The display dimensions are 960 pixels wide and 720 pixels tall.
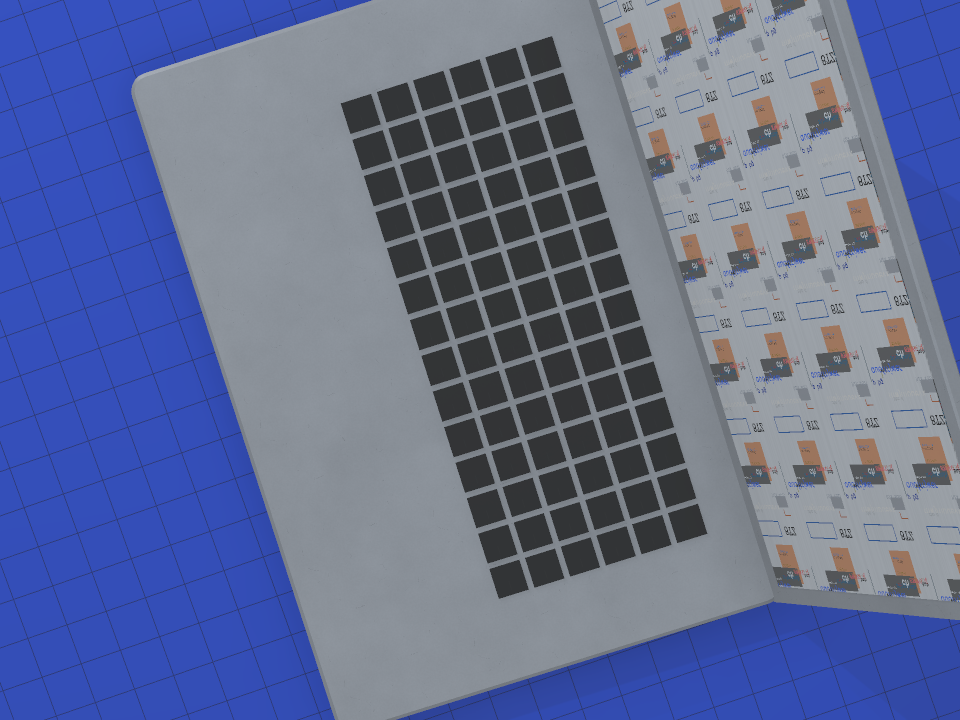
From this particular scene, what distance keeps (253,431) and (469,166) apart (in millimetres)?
173

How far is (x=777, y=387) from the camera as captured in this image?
3.757 feet

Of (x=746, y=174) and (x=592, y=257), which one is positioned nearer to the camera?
(x=746, y=174)

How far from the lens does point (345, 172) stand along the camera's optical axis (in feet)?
3.947

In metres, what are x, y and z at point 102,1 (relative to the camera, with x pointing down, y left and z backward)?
(-0.181, 0.190, -1.209)

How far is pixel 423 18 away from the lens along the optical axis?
1197 mm

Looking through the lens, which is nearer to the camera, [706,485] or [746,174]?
[746,174]

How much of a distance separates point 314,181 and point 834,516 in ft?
1.009

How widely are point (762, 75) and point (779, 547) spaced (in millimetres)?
256

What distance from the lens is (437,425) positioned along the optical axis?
1.213 metres

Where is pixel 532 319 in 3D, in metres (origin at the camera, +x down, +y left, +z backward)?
(-0.020, -0.026, -1.209)

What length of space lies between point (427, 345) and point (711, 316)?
0.472 feet

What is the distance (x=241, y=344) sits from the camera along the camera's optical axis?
121.0 centimetres

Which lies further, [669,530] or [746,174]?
[669,530]

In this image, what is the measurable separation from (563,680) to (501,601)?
5.5 centimetres

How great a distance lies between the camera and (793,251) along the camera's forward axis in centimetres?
109.1

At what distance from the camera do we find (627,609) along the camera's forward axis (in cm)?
122.0

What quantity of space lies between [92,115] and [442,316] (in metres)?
0.205

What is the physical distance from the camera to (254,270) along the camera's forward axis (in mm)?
1207

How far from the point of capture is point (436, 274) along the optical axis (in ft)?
3.957

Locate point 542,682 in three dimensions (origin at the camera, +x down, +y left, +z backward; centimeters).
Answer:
(16.6, -3.2, -123.5)
